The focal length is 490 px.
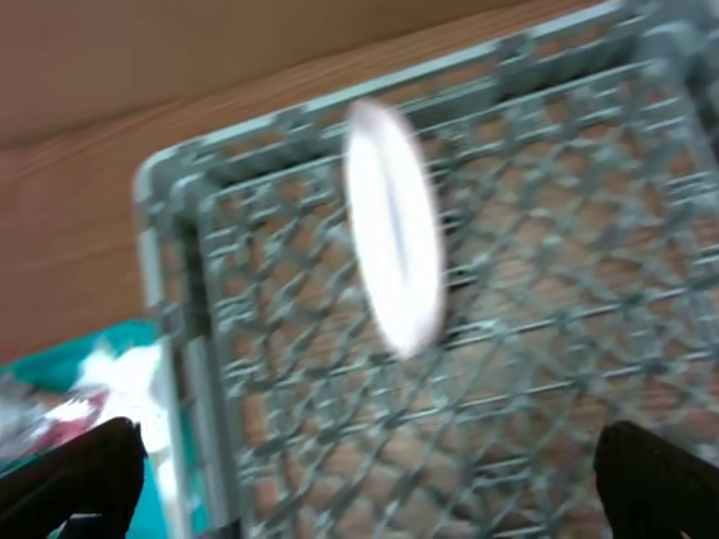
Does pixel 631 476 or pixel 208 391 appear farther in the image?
pixel 208 391

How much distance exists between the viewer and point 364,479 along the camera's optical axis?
42.7cm

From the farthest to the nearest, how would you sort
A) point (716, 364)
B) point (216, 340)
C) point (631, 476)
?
point (216, 340), point (716, 364), point (631, 476)

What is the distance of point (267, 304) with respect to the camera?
485mm

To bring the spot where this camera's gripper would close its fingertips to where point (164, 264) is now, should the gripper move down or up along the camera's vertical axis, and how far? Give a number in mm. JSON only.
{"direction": "up", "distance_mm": 39}

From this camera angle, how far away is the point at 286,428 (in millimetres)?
452

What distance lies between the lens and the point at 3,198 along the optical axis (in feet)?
1.981

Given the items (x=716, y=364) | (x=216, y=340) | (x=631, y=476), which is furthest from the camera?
(x=216, y=340)

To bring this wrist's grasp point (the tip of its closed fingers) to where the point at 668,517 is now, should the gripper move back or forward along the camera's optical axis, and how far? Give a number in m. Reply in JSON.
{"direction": "back", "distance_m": 0.021}

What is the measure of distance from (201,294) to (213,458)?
0.152 meters

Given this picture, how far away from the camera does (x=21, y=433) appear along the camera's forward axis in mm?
486

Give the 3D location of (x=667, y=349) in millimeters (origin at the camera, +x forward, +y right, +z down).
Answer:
(387, 250, 65)

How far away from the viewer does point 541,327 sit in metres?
0.414

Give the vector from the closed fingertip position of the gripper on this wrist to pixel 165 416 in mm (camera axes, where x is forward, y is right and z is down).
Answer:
(285, -152, 80)

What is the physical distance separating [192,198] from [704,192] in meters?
0.466

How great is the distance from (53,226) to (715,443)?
69.6 cm

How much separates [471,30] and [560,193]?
198 mm

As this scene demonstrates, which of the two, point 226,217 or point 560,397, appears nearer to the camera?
point 560,397

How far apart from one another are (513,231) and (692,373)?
0.601ft

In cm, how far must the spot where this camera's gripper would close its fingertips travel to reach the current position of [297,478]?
38.4

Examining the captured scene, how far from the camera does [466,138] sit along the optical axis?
456 millimetres

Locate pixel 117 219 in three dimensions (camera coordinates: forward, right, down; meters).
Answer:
(0.556, -0.275, -0.057)

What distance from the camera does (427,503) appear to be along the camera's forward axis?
40.9 cm

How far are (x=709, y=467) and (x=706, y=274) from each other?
39.7 centimetres

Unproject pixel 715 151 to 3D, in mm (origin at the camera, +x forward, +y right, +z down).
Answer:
(387, 291, -96)

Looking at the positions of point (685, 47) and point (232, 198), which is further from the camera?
point (232, 198)

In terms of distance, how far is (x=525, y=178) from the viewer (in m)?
0.447
